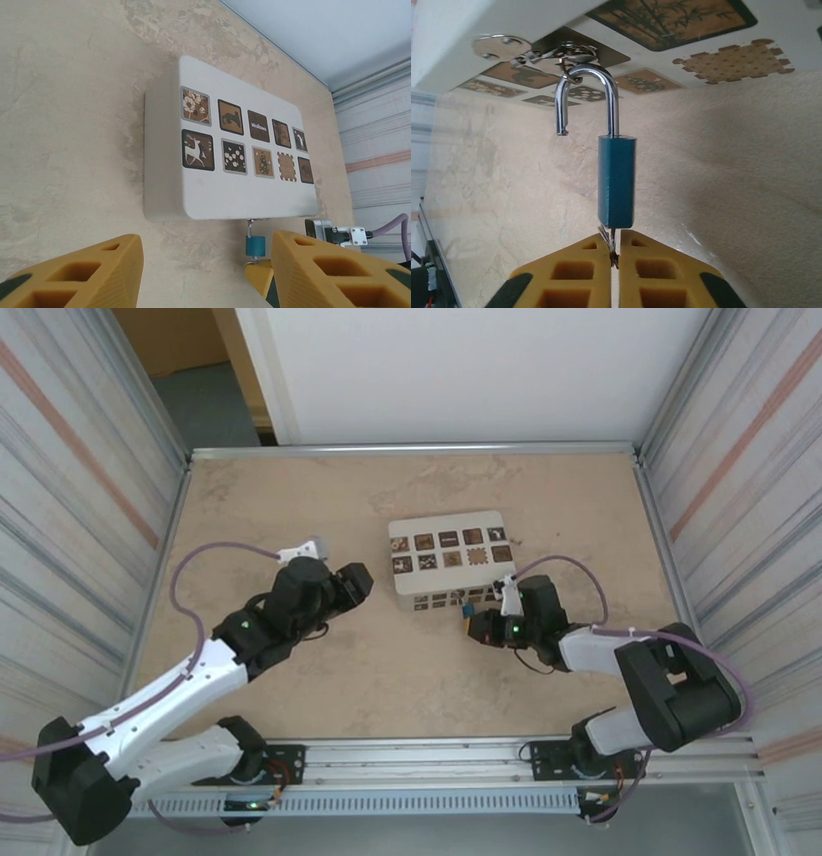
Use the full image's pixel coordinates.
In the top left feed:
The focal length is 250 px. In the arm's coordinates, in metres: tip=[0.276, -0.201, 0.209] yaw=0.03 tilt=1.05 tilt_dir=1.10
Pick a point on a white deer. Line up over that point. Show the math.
White deer: pixel (198, 149)
Going straight down, the gripper lands at: (69, 252)
Error right in the image ≈ 0.078 m
Error up in the image ≈ 0.096 m
Image right, in the arm's axes = (cos(yaw), sin(yaw)) = (cos(0.03), sin(0.03)) = (1.000, 0.030)
Image up, in the arm's axes = (-sin(yaw), cos(yaw)) = (-0.030, 1.000)
Move = error right × image right + error up × image up = 0.078 × (1.000, 0.030) + 0.096 × (-0.030, 1.000) = (0.075, 0.098) m
Target = tip + move = (0.276, -0.201) + (0.075, 0.098) = (0.351, -0.103) m
Distance to move = √(0.075² + 0.098²) = 0.123 m
Lined up before the move (within 0.02 m)? 0.123 ≥ 0.02, so no
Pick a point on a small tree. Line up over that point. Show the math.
Small tree: pixel (262, 161)
Going straight down, the gripper lands at: (69, 252)
Error right in the image ≈ 0.178 m
Error up in the image ≈ 0.109 m
Image right, in the arm's axes = (cos(yaw), sin(yaw)) = (cos(0.03), sin(0.03)) = (1.000, 0.030)
Image up, in the arm's axes = (-sin(yaw), cos(yaw)) = (-0.030, 1.000)
Move = error right × image right + error up × image up = 0.178 × (1.000, 0.030) + 0.109 × (-0.030, 1.000) = (0.175, 0.114) m
Target = tip + move = (0.276, -0.201) + (0.175, 0.114) = (0.451, -0.087) m
Distance to move = √(0.175² + 0.114²) = 0.209 m
Lined up before the move (within 0.02 m)? 0.209 ≥ 0.02, so no
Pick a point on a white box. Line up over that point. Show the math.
White box: pixel (165, 128)
Going straight down, the gripper lands at: (69, 252)
Error right in the image ≈ 0.055 m
Error up in the image ≈ 0.123 m
Image right, in the arm's axes = (cos(yaw), sin(yaw)) = (cos(0.03), sin(0.03)) = (1.000, 0.030)
Image up, in the arm's axes = (-sin(yaw), cos(yaw)) = (-0.030, 1.000)
Move = error right × image right + error up × image up = 0.055 × (1.000, 0.030) + 0.123 × (-0.030, 1.000) = (0.051, 0.125) m
Target = tip + move = (0.276, -0.201) + (0.051, 0.125) = (0.327, -0.076) m
Distance to move = √(0.051² + 0.125²) = 0.135 m
Lined up before the move (within 0.02 m)? 0.135 ≥ 0.02, so no
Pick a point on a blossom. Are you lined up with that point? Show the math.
Blossom: pixel (192, 106)
Going straight down, the gripper lands at: (69, 252)
Error right in the image ≈ 0.067 m
Error up in the image ≈ 0.141 m
Image right, in the arm's axes = (cos(yaw), sin(yaw)) = (cos(0.03), sin(0.03)) = (1.000, 0.030)
Image up, in the arm's axes = (-sin(yaw), cos(yaw)) = (-0.030, 1.000)
Move = error right × image right + error up × image up = 0.067 × (1.000, 0.030) + 0.141 × (-0.030, 1.000) = (0.063, 0.143) m
Target = tip + move = (0.276, -0.201) + (0.063, 0.143) = (0.339, -0.058) m
Distance to move = √(0.063² + 0.143²) = 0.156 m
Lined up (within 0.02 m)? 0.156 ≥ 0.02, so no
